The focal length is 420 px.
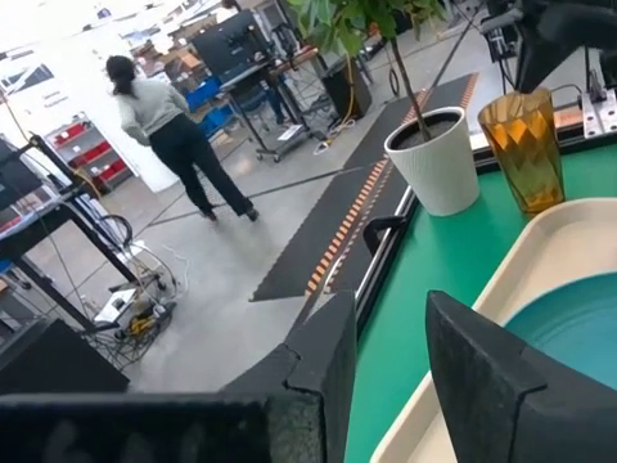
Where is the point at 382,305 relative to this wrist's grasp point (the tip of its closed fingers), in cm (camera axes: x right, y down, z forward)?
(8.7, 8.8, 49.3)

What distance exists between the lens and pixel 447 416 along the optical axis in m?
0.086

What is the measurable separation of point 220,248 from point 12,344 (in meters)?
1.965

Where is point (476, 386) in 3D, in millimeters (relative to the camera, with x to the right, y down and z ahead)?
(30, 27, 70)

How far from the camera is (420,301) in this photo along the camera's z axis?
564 mm

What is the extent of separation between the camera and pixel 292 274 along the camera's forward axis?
9.325ft

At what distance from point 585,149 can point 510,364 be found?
29.96 inches

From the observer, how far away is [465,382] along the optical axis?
7.5 cm

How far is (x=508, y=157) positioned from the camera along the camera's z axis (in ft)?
1.829

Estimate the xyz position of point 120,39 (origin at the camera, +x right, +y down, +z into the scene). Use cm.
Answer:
(-252.4, -260.0, 592.1)

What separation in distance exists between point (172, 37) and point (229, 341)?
4897 mm

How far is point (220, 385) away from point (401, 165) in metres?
1.960

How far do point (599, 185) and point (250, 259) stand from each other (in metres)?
2.994

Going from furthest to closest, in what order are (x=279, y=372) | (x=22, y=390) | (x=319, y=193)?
1. (x=319, y=193)
2. (x=22, y=390)
3. (x=279, y=372)

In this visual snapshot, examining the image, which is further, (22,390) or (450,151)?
(22,390)

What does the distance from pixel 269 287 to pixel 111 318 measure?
1.157m

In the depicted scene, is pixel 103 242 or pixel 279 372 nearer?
pixel 279 372

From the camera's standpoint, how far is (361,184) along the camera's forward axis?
3467mm

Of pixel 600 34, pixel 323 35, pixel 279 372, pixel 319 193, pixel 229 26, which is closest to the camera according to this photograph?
pixel 279 372

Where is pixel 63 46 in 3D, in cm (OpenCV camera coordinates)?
(-305.5, -232.0, 557.5)

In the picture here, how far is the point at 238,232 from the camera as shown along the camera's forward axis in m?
4.056

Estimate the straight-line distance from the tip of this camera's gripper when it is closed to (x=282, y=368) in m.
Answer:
0.049

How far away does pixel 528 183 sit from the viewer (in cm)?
56.4

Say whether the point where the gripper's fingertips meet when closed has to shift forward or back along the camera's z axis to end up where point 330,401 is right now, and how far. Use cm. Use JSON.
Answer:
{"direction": "back", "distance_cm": 4.3}

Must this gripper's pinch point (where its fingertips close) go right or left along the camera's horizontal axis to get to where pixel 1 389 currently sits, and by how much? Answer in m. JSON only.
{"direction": "left", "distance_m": 1.290}

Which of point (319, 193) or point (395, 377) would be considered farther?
point (319, 193)

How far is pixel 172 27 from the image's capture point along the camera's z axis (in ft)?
19.558
